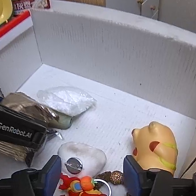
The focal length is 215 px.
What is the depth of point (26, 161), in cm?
23.7
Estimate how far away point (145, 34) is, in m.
0.229
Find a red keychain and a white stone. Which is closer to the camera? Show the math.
Red keychain: pixel (83, 194), depth ≈ 20.2 cm
White stone: pixel (86, 156), depth ≈ 22.4 cm
Comparison: 20.2 < 22.4
Closer to the camera: red keychain
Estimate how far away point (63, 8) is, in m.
0.505
